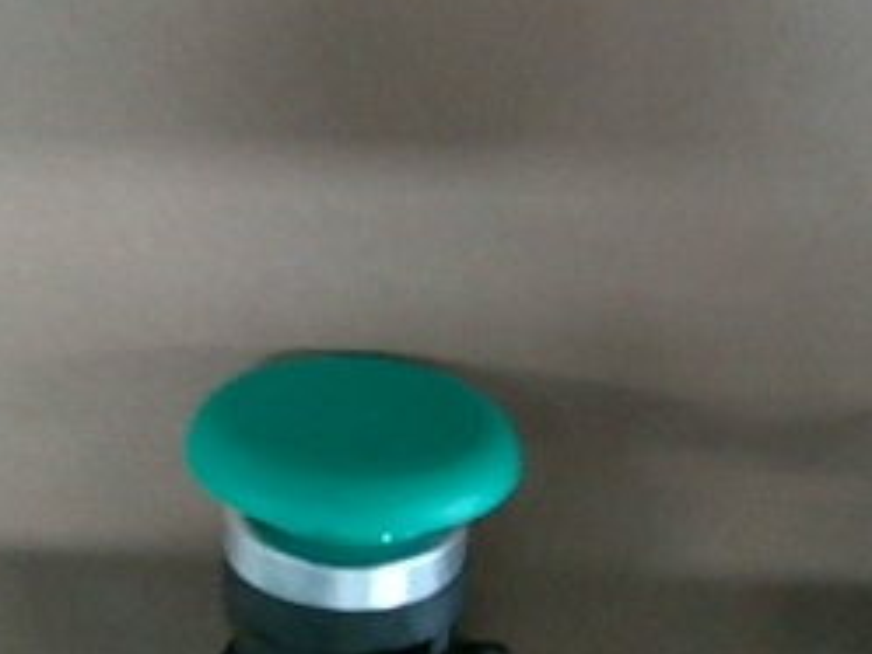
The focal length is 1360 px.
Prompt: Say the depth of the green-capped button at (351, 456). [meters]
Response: 0.155

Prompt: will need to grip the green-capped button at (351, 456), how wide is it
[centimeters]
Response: 3.8

